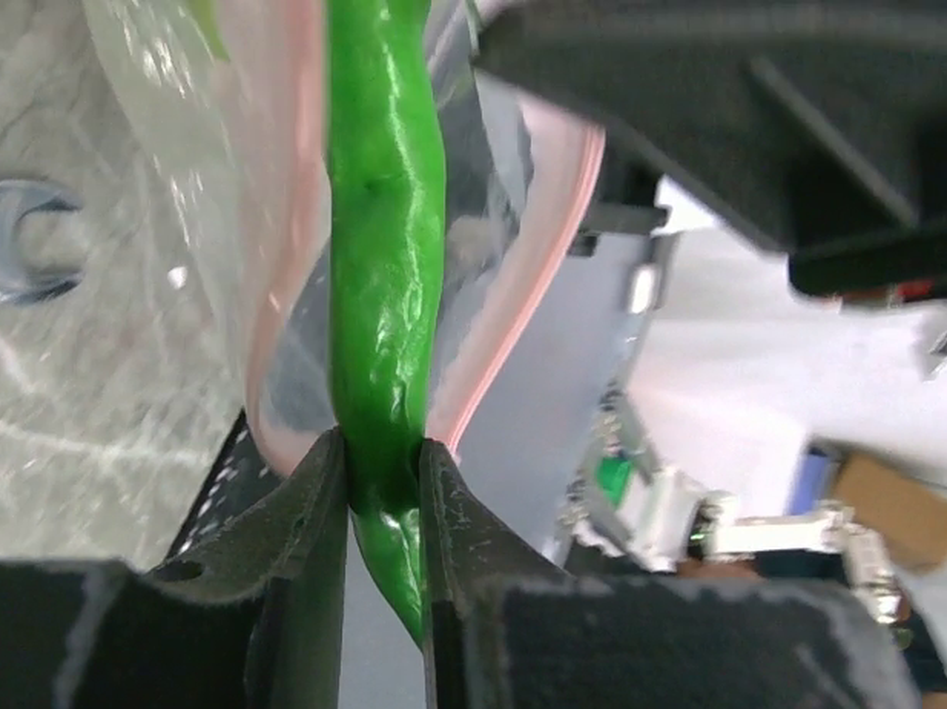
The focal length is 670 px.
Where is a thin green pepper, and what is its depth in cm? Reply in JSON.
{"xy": [384, 131], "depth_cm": 11.4}
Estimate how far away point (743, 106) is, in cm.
10.2
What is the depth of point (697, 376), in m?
2.014
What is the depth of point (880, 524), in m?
2.005
